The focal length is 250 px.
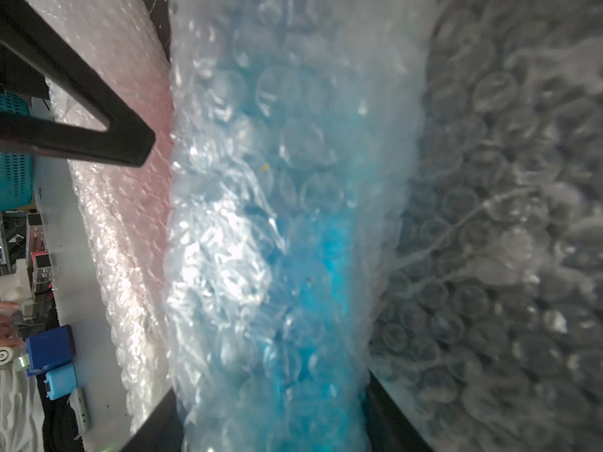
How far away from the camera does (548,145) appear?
7.1cm

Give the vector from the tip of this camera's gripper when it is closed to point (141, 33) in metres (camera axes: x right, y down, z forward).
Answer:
(-0.089, -0.161, 0.052)

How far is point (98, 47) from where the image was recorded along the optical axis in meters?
0.130

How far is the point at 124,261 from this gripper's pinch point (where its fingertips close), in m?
0.080

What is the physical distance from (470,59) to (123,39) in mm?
172

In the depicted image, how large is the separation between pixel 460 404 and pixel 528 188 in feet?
0.222

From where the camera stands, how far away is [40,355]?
0.435 meters

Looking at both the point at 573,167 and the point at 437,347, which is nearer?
the point at 573,167

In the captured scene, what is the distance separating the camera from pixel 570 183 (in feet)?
0.229

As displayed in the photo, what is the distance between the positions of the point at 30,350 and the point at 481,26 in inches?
28.24

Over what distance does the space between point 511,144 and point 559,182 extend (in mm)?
14

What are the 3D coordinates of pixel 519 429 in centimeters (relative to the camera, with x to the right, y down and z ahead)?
(6.5, 5.7, 8.1)

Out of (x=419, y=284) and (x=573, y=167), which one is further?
(x=419, y=284)

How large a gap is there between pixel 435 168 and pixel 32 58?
0.423 feet

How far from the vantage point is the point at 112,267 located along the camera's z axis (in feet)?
0.350

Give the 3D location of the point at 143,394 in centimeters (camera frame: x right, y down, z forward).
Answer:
(-6.5, 6.4, 9.7)

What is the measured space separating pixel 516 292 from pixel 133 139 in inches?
5.01

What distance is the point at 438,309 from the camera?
0.296 feet

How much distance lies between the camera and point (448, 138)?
0.272 ft

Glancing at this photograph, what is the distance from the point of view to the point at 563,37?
2.67 inches

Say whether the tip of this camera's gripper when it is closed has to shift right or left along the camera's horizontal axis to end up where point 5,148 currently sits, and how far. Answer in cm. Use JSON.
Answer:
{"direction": "left", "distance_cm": 7.2}

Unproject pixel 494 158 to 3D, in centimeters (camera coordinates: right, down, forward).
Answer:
(5.4, -1.8, 7.7)

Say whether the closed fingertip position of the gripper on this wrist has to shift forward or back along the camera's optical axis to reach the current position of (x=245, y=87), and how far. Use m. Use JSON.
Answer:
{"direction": "back", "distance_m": 0.040}

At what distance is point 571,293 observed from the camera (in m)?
0.072
